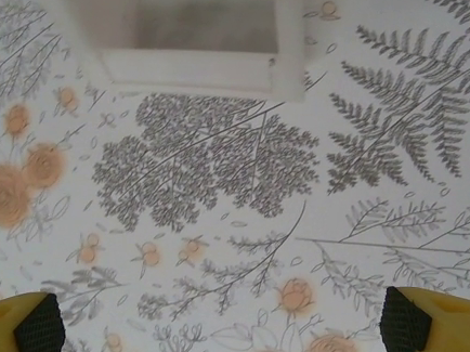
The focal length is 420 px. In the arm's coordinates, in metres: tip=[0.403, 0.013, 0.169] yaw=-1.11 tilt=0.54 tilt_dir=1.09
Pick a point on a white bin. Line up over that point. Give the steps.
White bin: at (193, 67)
Going straight down, the gripper lands at: (307, 207)
Gap right in the image ≈ -0.050 m
Gap up in the image ≈ 0.075 m
Image right, in the arm's axes = (cos(yaw), sin(yaw)) = (cos(-1.11), sin(-1.11)) = (0.445, -0.896)
Image up, in the arm's axes = (-sin(yaw), cos(yaw)) = (0.896, 0.445)
Move = gap right × image right + gap up × image up = -0.050 × (0.445, -0.896) + 0.075 × (0.896, 0.445) = (0.045, 0.078) m
Target = tip + move = (0.403, 0.013) + (0.045, 0.078) = (0.448, 0.091) m
Distance to move = √(0.045² + 0.078²) = 0.090 m
Lined up already (within 0.02 m)? 0.090 ≥ 0.02, so no
